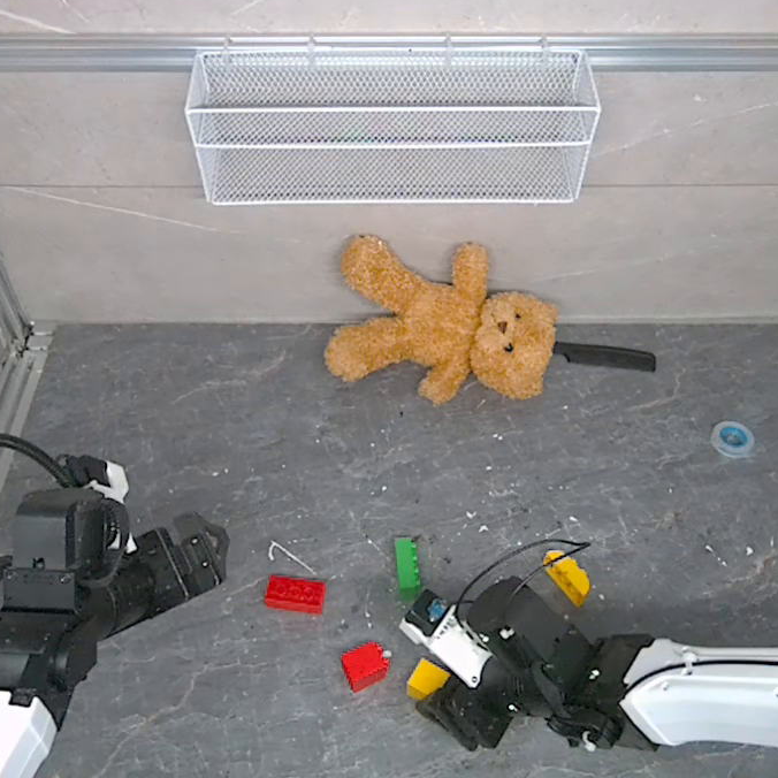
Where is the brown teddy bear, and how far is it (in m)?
(457, 329), 1.134 m
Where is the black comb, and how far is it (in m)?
(612, 357), 1.196 m
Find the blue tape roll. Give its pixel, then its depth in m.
(732, 440), 1.103 m
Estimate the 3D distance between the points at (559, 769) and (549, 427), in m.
0.434
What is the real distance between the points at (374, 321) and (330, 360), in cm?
8.2
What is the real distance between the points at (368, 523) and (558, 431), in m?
0.289
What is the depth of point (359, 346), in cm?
110.8
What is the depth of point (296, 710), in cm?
88.0
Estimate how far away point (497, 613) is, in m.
0.698
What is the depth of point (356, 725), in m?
0.870
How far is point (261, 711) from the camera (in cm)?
88.0
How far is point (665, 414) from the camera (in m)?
1.134
